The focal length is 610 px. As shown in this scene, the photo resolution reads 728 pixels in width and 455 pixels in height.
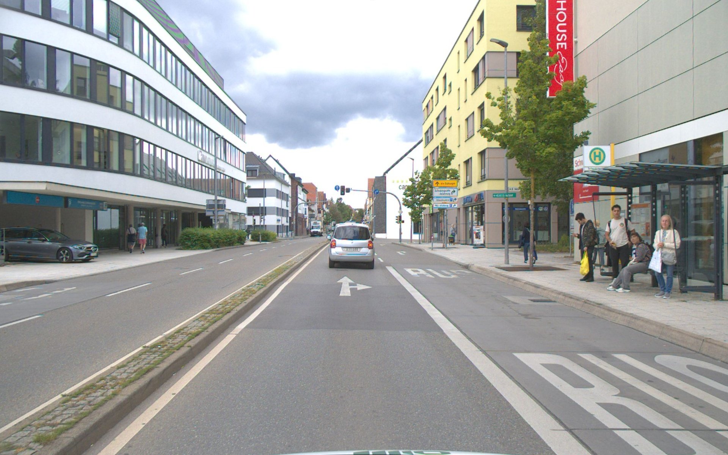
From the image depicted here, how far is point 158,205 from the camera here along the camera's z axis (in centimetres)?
4011

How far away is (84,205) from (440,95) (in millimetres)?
37120

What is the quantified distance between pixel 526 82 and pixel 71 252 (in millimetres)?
19751

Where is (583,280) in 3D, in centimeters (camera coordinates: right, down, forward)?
(541, 138, 1551)

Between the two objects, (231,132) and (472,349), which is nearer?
(472,349)

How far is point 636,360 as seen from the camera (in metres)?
7.23

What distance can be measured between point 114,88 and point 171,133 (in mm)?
5979

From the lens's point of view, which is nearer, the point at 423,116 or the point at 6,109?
the point at 6,109

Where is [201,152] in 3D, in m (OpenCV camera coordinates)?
(-15.03, -6.04, 54.48)

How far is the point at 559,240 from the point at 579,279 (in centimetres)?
1987

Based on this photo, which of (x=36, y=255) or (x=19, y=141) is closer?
(x=36, y=255)

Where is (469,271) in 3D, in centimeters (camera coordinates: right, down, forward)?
(354, 161, 2179)

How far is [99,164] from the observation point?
118 feet

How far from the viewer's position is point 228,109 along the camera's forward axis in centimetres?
6879

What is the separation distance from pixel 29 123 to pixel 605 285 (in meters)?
32.4

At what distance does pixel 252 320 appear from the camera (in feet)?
32.7

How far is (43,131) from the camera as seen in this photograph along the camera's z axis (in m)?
32.4

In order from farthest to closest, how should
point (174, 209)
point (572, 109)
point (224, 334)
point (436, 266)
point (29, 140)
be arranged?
point (174, 209), point (29, 140), point (436, 266), point (572, 109), point (224, 334)

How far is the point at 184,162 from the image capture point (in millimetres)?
50415

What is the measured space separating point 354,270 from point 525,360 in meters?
14.2

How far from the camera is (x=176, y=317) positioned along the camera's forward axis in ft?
33.8

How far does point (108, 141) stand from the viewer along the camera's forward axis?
132 feet

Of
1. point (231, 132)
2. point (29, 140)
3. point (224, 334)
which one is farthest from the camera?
point (231, 132)
